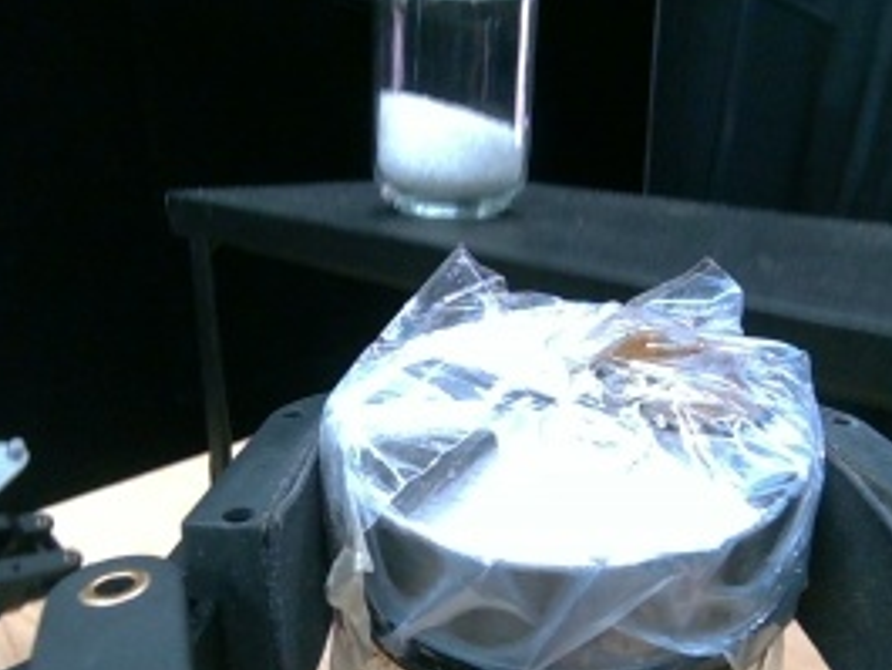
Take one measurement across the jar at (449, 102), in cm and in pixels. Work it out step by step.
Actual size ≈ 5.6 cm
Endpoints: (375, 101), (530, 105)
Apparent size = √((530 - 375)² + (105 - 101)²) = 155 px
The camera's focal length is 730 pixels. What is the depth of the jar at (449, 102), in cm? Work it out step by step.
Depth = focal length · actual size / apparent size = 730 · 5.6 / 155 = 26.4 cm
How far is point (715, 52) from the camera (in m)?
1.427
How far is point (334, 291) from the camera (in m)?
1.426
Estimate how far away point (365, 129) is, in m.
1.394
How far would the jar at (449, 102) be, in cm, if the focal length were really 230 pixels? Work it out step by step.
Depth = focal length · actual size / apparent size = 230 · 5.6 / 155 = 8.3 cm
